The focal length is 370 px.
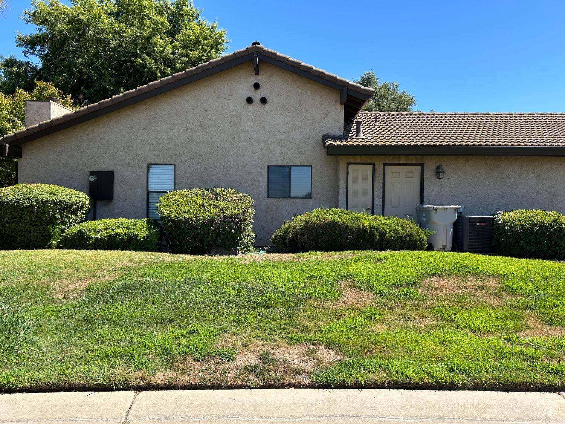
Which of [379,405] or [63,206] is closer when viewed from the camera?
[379,405]

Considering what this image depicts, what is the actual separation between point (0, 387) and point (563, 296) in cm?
685

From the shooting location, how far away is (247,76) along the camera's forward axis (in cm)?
1127

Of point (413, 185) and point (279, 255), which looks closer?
point (279, 255)

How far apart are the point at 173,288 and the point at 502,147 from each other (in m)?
9.70

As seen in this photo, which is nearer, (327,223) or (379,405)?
(379,405)

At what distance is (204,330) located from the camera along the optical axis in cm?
435

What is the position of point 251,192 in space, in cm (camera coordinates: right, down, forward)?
(-95, -59, 1130)

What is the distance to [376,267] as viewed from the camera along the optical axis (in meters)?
6.43

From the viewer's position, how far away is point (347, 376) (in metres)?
3.53

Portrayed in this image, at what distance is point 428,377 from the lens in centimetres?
350

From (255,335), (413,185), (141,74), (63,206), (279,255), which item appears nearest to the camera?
(255,335)

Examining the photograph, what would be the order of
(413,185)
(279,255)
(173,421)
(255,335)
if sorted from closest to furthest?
1. (173,421)
2. (255,335)
3. (279,255)
4. (413,185)

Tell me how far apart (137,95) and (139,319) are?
8.18m

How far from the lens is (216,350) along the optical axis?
3.92 metres

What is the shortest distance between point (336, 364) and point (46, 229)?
26.2 ft

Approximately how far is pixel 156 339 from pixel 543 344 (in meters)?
4.27

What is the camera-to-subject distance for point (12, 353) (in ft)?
12.7

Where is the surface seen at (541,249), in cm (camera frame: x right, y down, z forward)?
(610, 88, 884)

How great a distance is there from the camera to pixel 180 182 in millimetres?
11312

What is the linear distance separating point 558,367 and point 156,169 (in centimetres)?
1047

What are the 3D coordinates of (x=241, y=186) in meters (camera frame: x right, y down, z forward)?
(-1.23, -0.77, 11.31)

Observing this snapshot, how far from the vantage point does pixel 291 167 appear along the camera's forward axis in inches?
447
